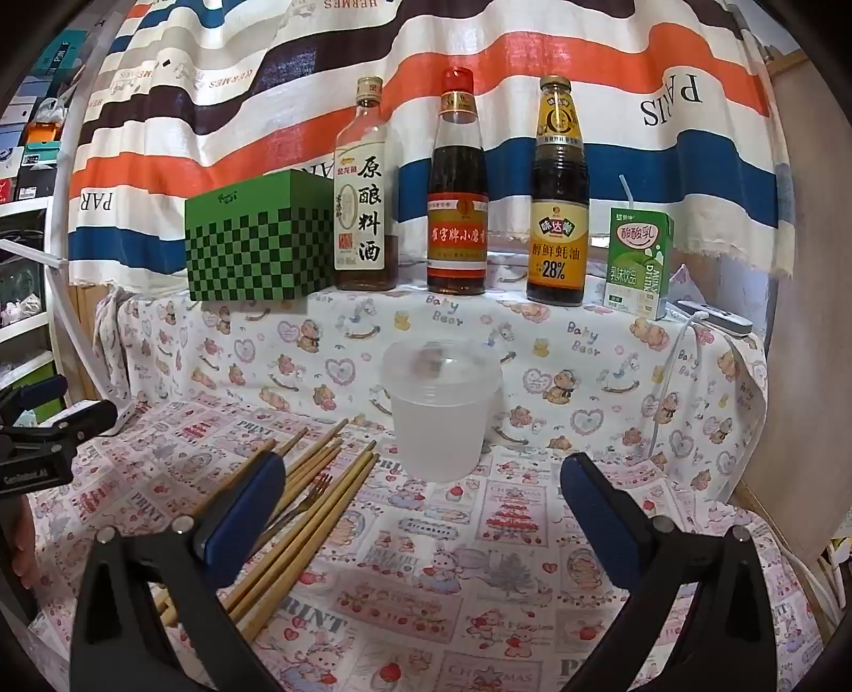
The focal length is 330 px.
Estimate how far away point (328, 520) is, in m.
0.215
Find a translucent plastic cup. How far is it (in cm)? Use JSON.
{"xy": [442, 385], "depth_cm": 22.1}
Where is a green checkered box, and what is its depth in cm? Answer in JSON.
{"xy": [259, 236], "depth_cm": 28.2}
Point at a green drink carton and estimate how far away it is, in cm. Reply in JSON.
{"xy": [640, 234], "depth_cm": 25.0}
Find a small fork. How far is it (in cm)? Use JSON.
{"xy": [324, 479], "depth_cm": 26.1}
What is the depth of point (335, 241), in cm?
32.6
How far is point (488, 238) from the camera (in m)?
0.336
